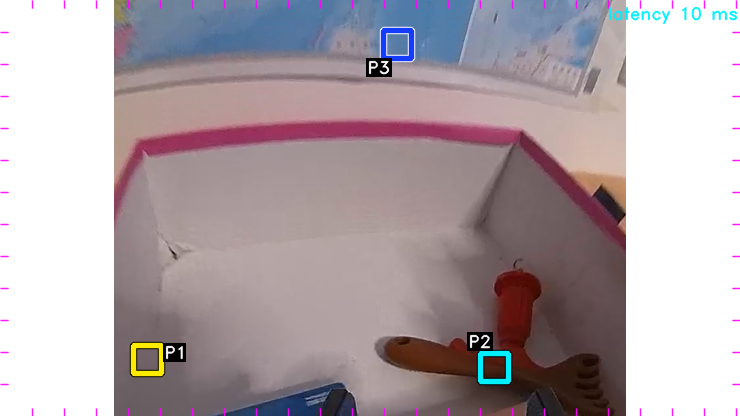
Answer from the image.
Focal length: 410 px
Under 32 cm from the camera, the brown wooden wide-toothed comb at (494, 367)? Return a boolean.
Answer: True
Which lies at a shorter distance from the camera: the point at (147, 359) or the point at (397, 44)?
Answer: The point at (147, 359) and the point at (397, 44) differ in depth, and the closer of them is the point at (147, 359).
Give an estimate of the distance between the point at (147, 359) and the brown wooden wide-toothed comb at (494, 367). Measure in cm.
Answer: The direct distance between the point at (147, 359) and the brown wooden wide-toothed comb at (494, 367) works out to 21.8 cm.
